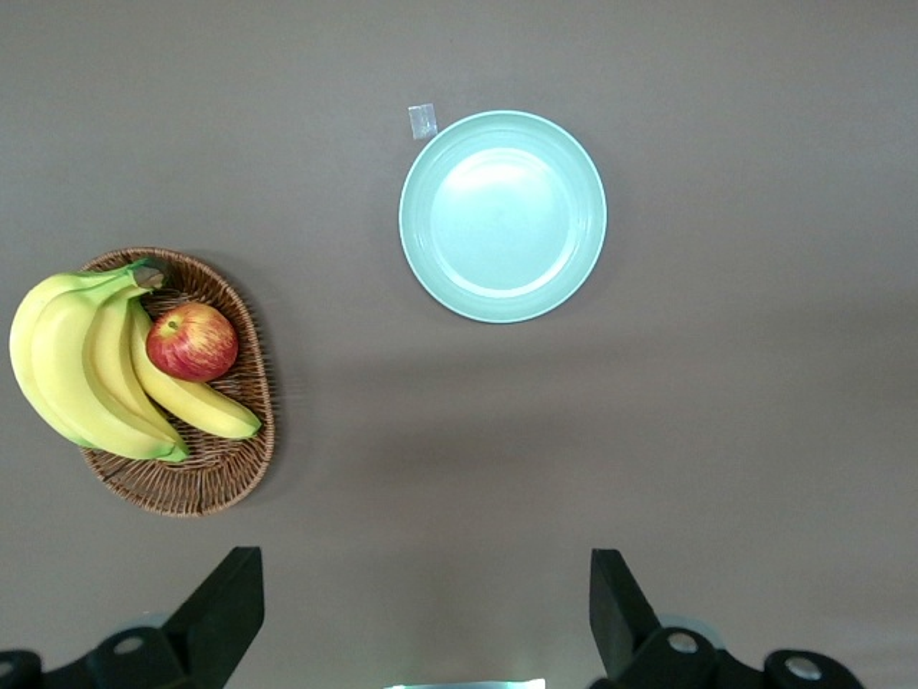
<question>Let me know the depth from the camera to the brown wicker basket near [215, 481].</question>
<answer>59.1 centimetres</answer>
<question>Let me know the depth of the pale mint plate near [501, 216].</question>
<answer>54.6 centimetres</answer>
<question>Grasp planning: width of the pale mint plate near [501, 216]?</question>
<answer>20.0 centimetres</answer>
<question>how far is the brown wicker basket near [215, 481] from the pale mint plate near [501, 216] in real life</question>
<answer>40.8 centimetres</answer>
